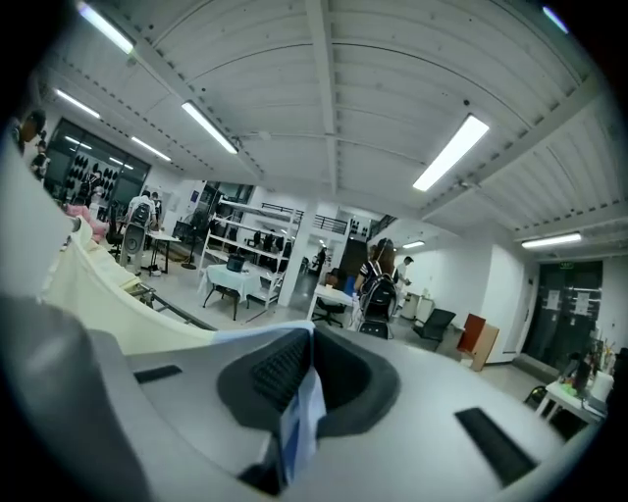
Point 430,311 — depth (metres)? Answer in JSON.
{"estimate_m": 2.99}
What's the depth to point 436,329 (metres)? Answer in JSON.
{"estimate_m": 2.03}
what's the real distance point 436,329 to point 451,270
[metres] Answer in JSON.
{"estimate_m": 1.70}
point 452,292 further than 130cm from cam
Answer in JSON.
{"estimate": true}
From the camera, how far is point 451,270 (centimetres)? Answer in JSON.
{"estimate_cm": 284}
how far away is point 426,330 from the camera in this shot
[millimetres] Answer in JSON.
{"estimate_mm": 2047}
